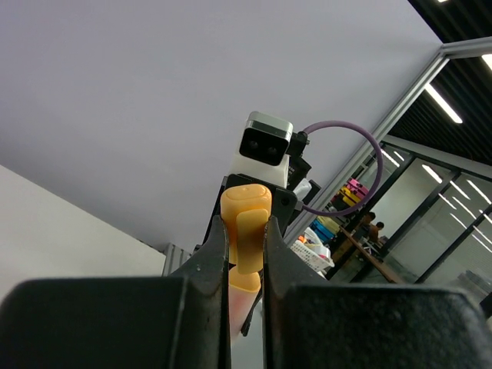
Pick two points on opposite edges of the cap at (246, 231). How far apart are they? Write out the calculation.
Real span ≈ 4.3 cm
Endpoints: (246, 184), (246, 273)
Span in pixels = 273 - 184 = 89 px
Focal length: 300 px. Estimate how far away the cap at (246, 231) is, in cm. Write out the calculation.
Depth = focal length · real span / span in pixels = 300 · 4.3 / 89 = 14.5 cm
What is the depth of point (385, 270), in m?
3.419
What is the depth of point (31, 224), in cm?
61.2
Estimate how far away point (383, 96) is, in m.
0.859
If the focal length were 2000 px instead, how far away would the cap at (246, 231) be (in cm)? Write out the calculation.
Depth = focal length · real span / span in pixels = 2000 · 4.3 / 89 = 96.6 cm
